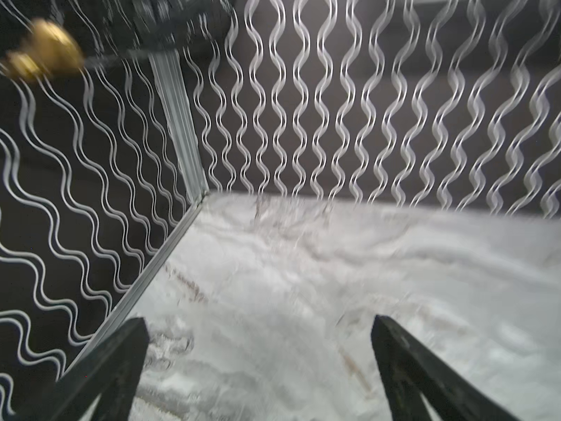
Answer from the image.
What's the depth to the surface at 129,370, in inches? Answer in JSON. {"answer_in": 3.2}
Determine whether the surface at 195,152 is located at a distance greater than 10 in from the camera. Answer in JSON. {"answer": true}
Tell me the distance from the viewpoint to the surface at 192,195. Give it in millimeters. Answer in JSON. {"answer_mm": 563}
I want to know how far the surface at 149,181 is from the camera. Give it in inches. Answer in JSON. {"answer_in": 16.7}
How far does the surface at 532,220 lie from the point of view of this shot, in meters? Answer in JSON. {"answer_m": 0.441}
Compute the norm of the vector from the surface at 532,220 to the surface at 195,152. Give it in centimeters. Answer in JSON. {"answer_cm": 64.4}
